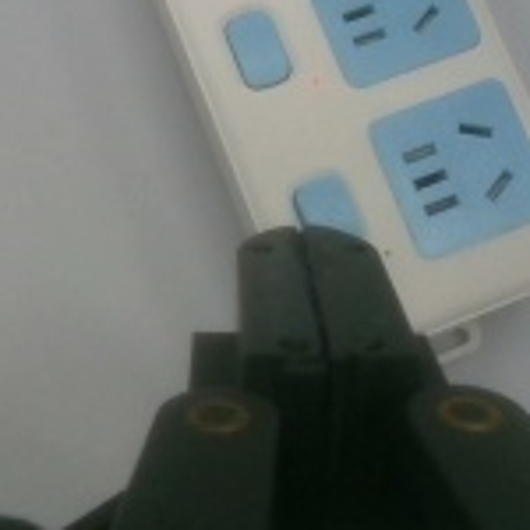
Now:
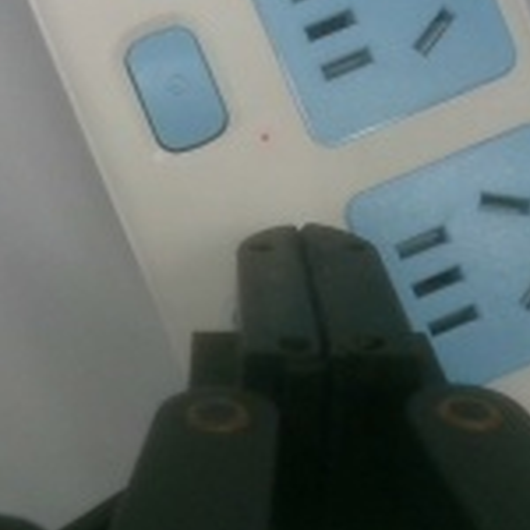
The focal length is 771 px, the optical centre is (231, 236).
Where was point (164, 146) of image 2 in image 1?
[249, 85]
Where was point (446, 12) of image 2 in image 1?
[434, 8]
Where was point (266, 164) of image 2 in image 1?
[316, 99]
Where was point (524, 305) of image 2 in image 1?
[490, 197]
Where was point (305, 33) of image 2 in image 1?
[343, 18]
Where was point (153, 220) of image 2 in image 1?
[240, 133]
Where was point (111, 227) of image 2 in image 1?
[196, 165]
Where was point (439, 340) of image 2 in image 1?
[432, 219]
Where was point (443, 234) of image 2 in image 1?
[433, 149]
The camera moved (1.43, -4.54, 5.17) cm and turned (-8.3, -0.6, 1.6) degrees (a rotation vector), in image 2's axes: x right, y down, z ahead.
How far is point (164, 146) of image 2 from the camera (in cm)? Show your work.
Same point in image 1: (249, 85)
Lens distortion: small
Corrected for the turn = (249, 85) rotated by (8.3, 0.6, -1.6) degrees = (252, -36)
Parallax in y = -36 - 146 = -182 px
Pixels from centre = -36 - 236 = -272 px
Depth = (focal length · move down - pixels from centre · move ahead) / parallax = (771 · (-4.54) - (-272) · 5.17) / (-182) = (-3500.34 - (-1406.24)) / (-182) = -2094.1 / (-182) = 11.5 cm
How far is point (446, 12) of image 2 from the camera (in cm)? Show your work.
Same point in image 1: (434, 8)
Lens distortion: small
Corrected for the turn = (434, 8) rotated by (8.3, 0.6, -1.6) degrees = (446, -127)
Parallax in y = -127 - 12 = -139 px
Pixels from centre = -127 - 236 = -363 px
Depth = (focal length · move down - pixels from centre · move ahead) / parallax = (771 · (-4.54) - (-363) · 5.17) / (-139) = (-3500.34 - (-1876.71)) / (-139) = -1623.63 / (-139) = 11.7 cm
